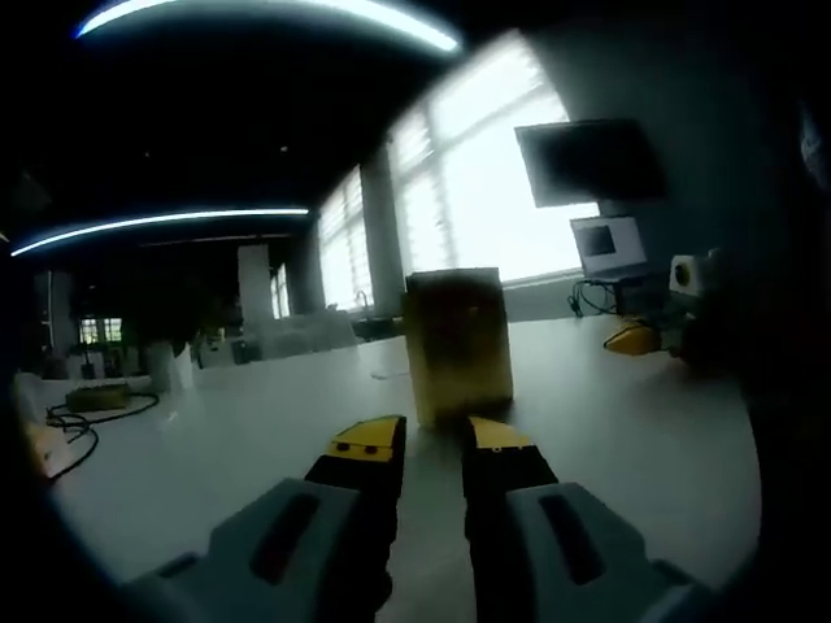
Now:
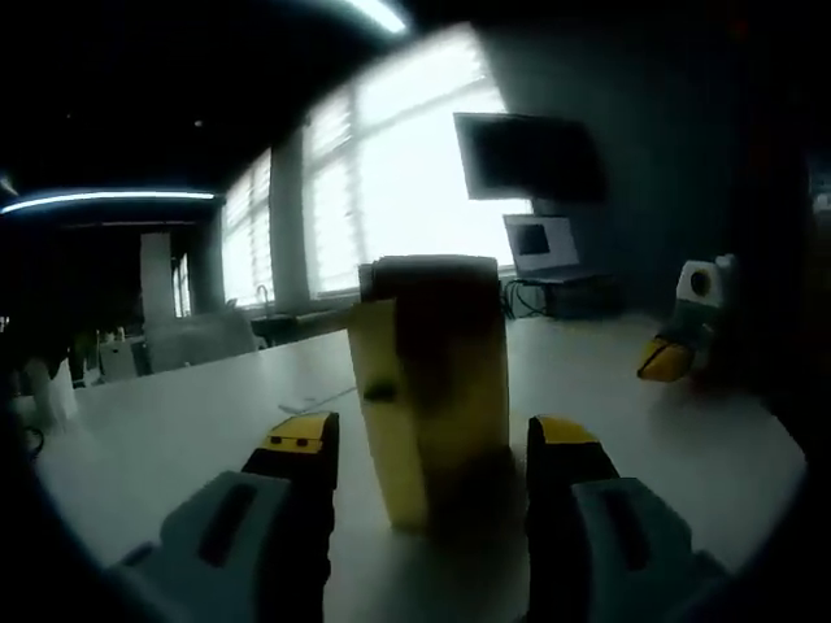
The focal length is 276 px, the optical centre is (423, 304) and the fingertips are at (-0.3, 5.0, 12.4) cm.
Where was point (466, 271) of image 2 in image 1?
[475, 282]
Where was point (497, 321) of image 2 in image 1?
[502, 324]
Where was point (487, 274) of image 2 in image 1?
[491, 283]
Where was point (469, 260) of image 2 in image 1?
[478, 271]
